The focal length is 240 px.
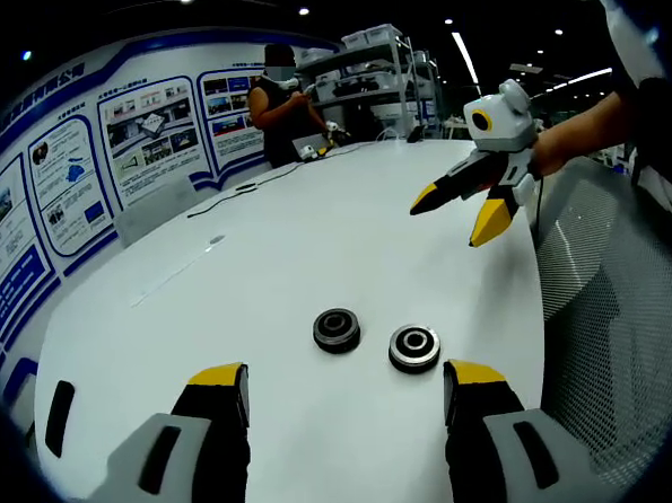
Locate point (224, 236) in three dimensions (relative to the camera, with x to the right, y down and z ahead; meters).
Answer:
(-0.260, -0.036, 0.517)

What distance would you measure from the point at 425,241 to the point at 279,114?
1.407 metres

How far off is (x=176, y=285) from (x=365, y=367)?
0.366 m

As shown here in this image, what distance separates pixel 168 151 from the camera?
1567 millimetres

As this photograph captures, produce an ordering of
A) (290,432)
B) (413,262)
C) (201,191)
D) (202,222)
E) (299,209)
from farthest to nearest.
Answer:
(201,191) → (202,222) → (299,209) → (413,262) → (290,432)

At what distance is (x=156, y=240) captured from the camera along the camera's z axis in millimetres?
650

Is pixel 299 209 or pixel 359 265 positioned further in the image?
pixel 299 209

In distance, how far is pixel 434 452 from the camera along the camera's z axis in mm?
108

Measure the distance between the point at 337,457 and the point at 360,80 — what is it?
271.1 cm

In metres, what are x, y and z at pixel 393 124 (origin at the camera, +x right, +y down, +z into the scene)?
(0.589, -1.326, 2.206)

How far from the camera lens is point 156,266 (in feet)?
1.513

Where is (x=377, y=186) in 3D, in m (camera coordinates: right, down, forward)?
(0.108, -0.170, 0.605)

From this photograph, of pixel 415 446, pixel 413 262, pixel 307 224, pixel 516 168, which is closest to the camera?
pixel 415 446

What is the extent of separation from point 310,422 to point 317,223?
367 millimetres

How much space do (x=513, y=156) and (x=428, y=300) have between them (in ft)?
0.603

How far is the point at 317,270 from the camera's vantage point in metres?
0.327

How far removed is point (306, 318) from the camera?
0.822 ft

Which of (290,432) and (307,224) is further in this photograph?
(307,224)

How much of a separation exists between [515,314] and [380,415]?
166 mm

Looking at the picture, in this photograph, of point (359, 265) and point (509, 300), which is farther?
point (359, 265)

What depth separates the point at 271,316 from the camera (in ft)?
0.863

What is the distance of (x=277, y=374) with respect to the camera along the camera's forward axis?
0.192m

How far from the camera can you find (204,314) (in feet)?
0.934
